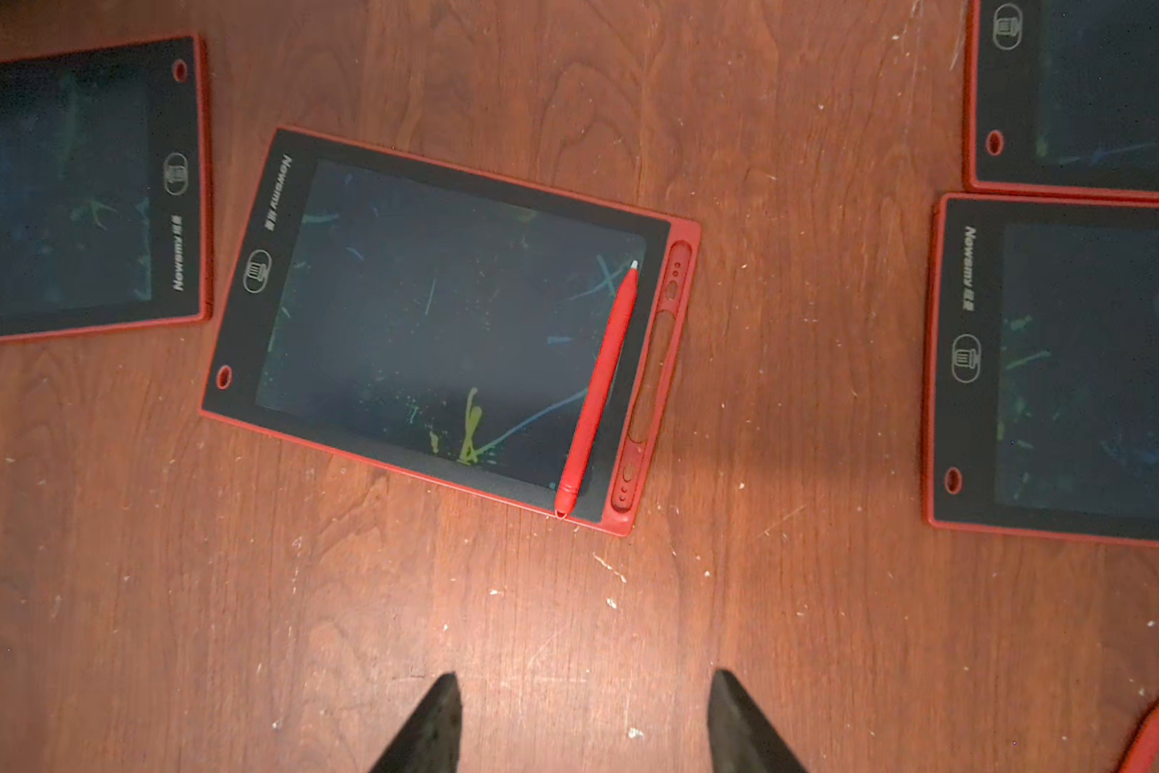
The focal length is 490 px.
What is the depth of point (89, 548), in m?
0.24
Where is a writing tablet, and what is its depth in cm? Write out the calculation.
Position in the image: (436, 315)
Opposite edges: (236, 267), (673, 383)
Size in the image = sqrt((673 - 236)^2 + (383 - 267)^2) = 452 px
Real size ≈ 22.3 cm
Distance from the camera = focal length * real size / size in the image = 490 * 22.3 / 452 = 24.2 cm
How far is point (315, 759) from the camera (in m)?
0.23
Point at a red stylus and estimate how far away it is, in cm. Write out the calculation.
Position in the image: (598, 391)
Opposite edges: (561, 516), (635, 268)
Size in the image = sqrt((635 - 561)^2 + (516 - 268)^2) = 259 px
Real size ≈ 11.5 cm
Distance from the camera = focal length * real size / size in the image = 490 * 11.5 / 259 = 21.8 cm
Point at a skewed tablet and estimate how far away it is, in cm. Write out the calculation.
Position in the image: (46, 188)
Opposite edges: (45, 58), (74, 331)
Size in the image = sqrt((74 - 45)^2 + (331 - 58)^2) = 275 px
Real size ≈ 13.7 cm
Distance from the camera = focal length * real size / size in the image = 490 * 13.7 / 275 = 24.4 cm
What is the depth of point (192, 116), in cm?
24.7
